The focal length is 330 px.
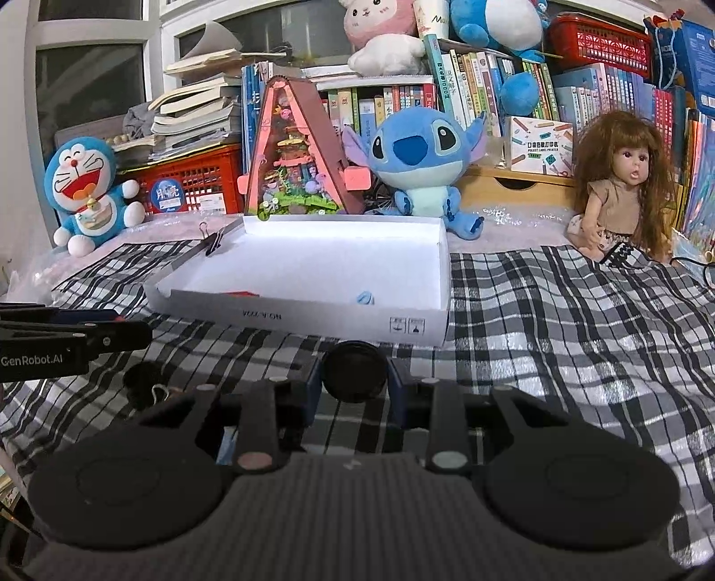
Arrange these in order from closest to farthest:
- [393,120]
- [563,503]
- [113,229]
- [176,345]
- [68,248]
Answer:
[563,503] < [176,345] < [393,120] < [68,248] < [113,229]

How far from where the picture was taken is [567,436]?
5.6 centimetres

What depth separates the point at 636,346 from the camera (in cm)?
21.8

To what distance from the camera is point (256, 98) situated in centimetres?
50.7

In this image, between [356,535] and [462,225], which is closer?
[356,535]

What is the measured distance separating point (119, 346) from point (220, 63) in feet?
1.926

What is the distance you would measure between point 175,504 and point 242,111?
0.630 m

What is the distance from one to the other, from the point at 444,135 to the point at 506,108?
18.9 centimetres

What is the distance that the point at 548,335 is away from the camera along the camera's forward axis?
0.250m

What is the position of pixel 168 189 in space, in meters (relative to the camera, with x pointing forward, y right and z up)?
(0.614, -0.397, 0.205)

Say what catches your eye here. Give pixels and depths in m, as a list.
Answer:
- doll (621,197): 0.363 m
- binder clip (212,239): 0.411 m
- black round cap (354,372): 0.129 m
- checked cloth (559,322): 0.261 m

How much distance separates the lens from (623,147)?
12.72 inches

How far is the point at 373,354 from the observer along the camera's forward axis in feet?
0.434

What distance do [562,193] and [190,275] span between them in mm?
580

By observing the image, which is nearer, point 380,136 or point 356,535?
point 356,535

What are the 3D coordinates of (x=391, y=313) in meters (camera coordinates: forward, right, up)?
(0.243, 0.028, -0.021)

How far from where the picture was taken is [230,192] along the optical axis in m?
0.584

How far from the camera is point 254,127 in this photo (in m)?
0.540
